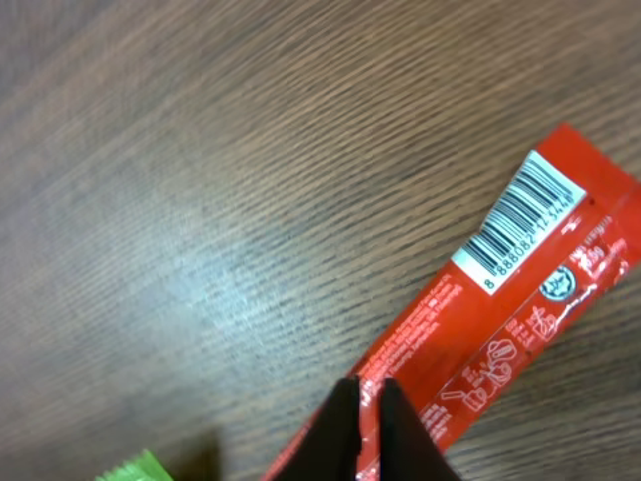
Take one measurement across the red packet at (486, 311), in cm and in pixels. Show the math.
True size ≈ 3.0 cm
Edges: (443, 268), (534, 359)
Size in the image = sqrt((534 - 443)^2 + (359 - 268)^2) = 129 px
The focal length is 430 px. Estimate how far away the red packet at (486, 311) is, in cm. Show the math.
Distance = focal length * true size / size in the image = 430 * 3.0 / 129 = 10.0 cm
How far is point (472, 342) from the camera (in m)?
0.11
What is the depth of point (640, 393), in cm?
10.0
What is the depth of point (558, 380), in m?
0.10
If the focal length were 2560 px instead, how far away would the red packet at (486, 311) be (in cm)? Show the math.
Distance = focal length * true size / size in the image = 2560 * 3.0 / 129 = 59.5 cm
